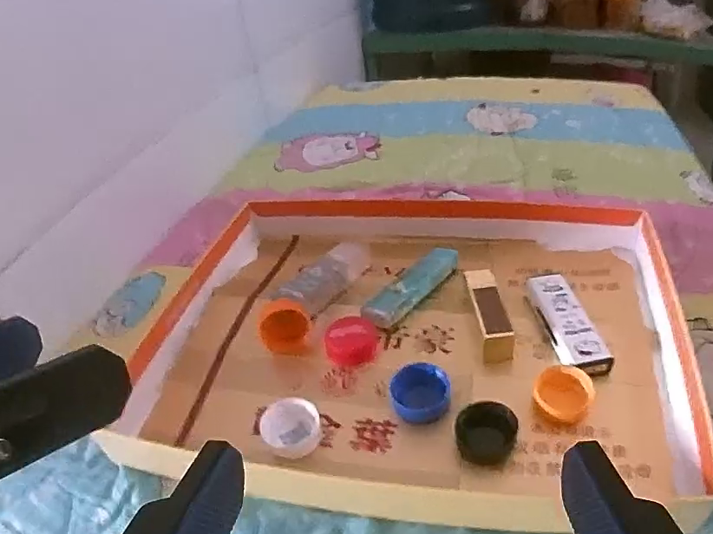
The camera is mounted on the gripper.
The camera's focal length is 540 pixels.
Relative to the black cap @ (487, 431), is the camera's pointing error a leftward one?
Answer: yes
Which side of the image has the black cap @ (487, 431) in it, right or left?
Answer: right
